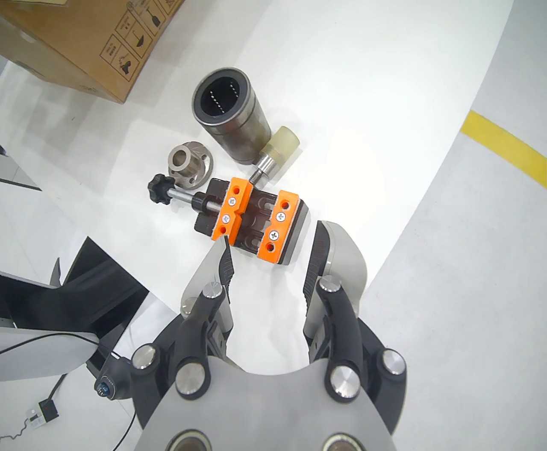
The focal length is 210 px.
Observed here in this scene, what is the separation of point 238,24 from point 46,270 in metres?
1.66

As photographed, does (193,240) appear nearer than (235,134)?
No

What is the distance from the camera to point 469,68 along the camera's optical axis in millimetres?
182

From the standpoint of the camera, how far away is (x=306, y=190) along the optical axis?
207mm

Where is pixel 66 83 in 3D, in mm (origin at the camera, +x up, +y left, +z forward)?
(237, 334, 305)

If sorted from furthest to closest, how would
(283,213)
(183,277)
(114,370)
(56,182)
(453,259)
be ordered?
(453,259), (114,370), (56,182), (183,277), (283,213)

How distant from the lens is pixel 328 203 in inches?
7.91

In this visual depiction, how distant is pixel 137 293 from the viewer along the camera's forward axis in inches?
22.93

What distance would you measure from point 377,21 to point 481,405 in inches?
40.60

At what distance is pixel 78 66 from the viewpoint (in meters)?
0.21

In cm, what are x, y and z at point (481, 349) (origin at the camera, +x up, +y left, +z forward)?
(-38.6, -67.3, 61.5)

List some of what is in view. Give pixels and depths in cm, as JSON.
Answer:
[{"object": "small orange vise", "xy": [252, 221], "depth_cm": 19.0}, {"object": "screw handle", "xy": [179, 196], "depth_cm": 21.1}]

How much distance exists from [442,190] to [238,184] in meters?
0.81

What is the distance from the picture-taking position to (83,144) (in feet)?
0.99

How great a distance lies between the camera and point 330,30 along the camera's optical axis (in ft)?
0.72

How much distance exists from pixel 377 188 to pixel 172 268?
231 millimetres

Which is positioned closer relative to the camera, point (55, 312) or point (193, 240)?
point (193, 240)

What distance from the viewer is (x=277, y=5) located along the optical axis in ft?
0.80
